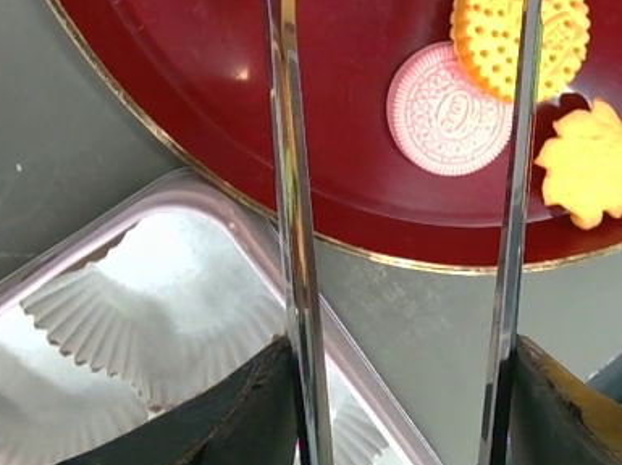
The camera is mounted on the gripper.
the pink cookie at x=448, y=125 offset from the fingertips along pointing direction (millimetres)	98
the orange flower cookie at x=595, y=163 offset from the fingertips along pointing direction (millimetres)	94
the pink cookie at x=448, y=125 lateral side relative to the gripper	right
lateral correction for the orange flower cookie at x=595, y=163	right
